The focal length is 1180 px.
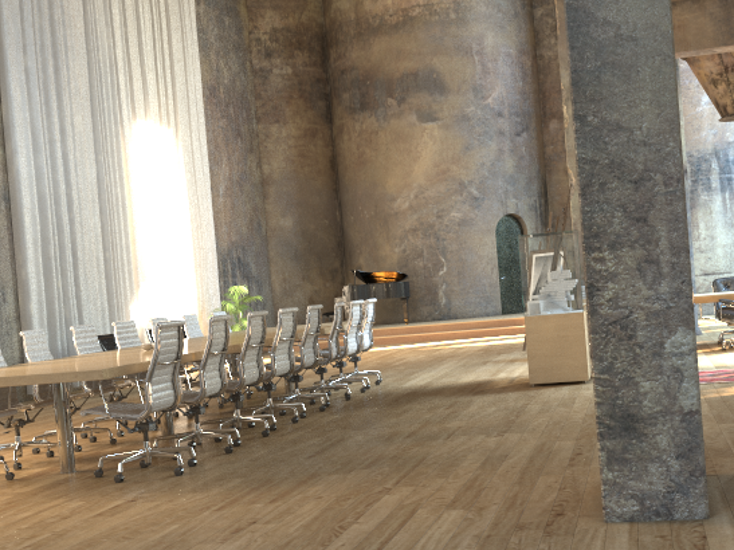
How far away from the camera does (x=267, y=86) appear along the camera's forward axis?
27.9 meters

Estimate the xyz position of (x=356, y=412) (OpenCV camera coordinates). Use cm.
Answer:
(-10, 128, 1088)

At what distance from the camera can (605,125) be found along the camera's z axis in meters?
5.14

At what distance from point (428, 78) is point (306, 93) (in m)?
3.32

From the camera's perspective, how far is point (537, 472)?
662cm

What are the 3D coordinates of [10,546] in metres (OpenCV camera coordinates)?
(-1.76, 1.34, 5.72)

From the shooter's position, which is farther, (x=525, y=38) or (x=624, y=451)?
(x=525, y=38)

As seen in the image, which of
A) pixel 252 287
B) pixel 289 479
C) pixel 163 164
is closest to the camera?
pixel 289 479

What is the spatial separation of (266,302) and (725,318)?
1429 centimetres

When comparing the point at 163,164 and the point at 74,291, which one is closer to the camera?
the point at 74,291

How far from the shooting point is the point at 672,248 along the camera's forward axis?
5.07 meters

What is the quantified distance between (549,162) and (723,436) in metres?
21.1

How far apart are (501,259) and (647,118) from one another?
72.2ft

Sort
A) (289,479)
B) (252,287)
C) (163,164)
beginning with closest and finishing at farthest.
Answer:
1. (289,479)
2. (163,164)
3. (252,287)

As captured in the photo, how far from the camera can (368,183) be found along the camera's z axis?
2745 centimetres

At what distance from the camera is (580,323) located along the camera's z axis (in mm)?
11837

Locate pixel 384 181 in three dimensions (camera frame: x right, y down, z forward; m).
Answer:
(0.40, -2.12, 27.13)

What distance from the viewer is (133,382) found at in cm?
1048

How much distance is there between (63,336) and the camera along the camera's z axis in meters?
17.1

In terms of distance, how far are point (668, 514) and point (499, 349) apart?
1409cm

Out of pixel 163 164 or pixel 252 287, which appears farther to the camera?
pixel 252 287

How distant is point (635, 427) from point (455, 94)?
22.1 meters

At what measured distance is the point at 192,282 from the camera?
22304 millimetres
